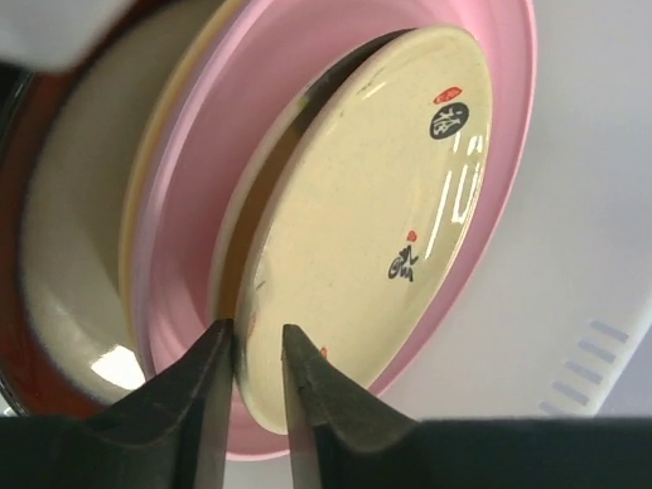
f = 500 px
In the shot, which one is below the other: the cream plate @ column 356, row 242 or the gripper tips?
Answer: The gripper tips.
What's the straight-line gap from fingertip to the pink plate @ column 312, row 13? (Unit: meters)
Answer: 0.089 meters.
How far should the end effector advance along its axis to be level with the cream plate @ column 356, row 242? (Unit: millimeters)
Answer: 28 millimeters.
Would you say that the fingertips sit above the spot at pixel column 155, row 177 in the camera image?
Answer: No.
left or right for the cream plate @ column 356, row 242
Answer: Right.
